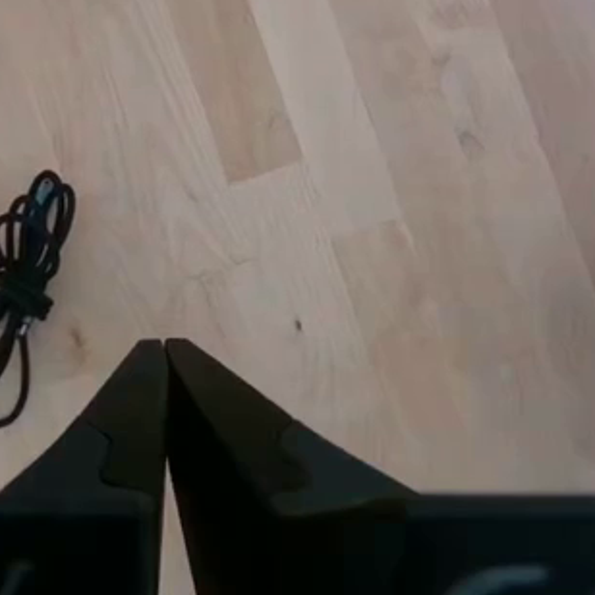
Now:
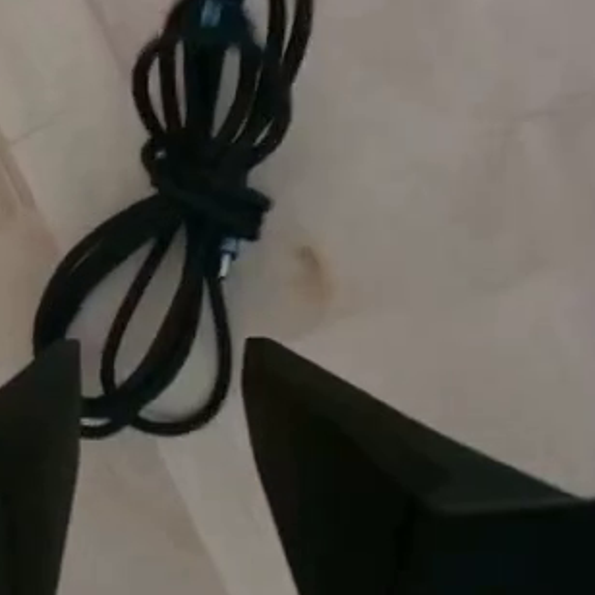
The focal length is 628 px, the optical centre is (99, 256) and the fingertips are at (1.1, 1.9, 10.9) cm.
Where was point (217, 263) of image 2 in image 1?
[19, 328]
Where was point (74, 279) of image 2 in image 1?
out of view
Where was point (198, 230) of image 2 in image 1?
[14, 311]
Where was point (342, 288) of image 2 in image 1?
[93, 354]
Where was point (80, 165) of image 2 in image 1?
out of view
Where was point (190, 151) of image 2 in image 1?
[16, 270]
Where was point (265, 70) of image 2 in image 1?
[51, 241]
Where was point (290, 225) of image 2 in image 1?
[69, 316]
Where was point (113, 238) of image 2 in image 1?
out of view
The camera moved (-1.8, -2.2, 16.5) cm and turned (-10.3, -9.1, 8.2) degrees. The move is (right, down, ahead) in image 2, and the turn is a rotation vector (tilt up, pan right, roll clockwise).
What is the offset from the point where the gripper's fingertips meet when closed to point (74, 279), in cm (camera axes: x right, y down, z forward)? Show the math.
Match in image 1: out of view, so can't triangulate
Depth ≈ 19.3 cm
Right of the camera = (x - centre x) × depth / focal length = (74 - 99) × 19.3 / 628 = -0.8 cm
Down from the camera = (y - centre y) × depth / focal length = (279 - 256) × 19.3 / 628 = 0.7 cm
Offset = (right, down, depth) - fingertips = (-0.8, 0.7, 19.3) - (1.1, 1.9, 10.9) = (-1.9, -1.2, 8.4) cm
Between the fingers? no
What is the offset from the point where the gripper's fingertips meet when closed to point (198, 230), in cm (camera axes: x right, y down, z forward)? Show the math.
Match in image 1: (14, 311)
Lens distortion: small
Corrected for the turn = (14, 311) rotated by (10.3, 9.1, -8.2) degrees = (115, 202)
Shift in x = 115 - 198 = -83 px
Pixels from centre = 115 - 99 = 16 px
Depth = (focal length × move right - pixels from centre × move ahead) / shift = (628 × (-1.8) - 16 × 16.5) / (-83) = (-1130.4 - 264) / (-83) = -1394.4 / (-83) = 16.8 cm
Right of the camera = (x - centre x) × depth / focal length = (198 - 99) × 16.8 / 628 = 2.6 cm
Down from the camera = (y - centre y) × depth / focal length = (230 - 256) × 16.8 / 628 = -0.7 cm
Offset = (right, down, depth) - fingertips = (2.6, -0.7, 16.8) - (1.1, 1.9, 10.9) = (1.5, -2.6, 5.9) cm
Between the fingers? no
